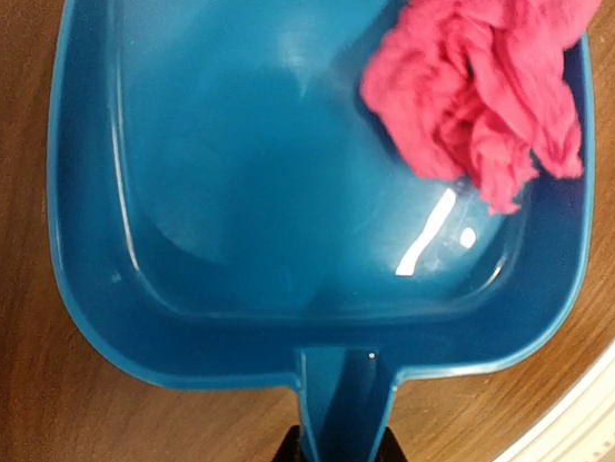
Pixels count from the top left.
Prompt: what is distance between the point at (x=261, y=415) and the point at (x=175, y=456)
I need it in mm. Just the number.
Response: 49

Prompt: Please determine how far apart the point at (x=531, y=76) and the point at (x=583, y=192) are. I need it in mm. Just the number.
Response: 30

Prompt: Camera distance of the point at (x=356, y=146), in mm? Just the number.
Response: 83

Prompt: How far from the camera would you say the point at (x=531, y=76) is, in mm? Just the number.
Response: 64

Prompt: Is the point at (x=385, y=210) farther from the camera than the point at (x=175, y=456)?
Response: no

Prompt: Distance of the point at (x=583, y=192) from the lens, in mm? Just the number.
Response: 70

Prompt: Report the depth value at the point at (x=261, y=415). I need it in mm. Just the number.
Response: 127

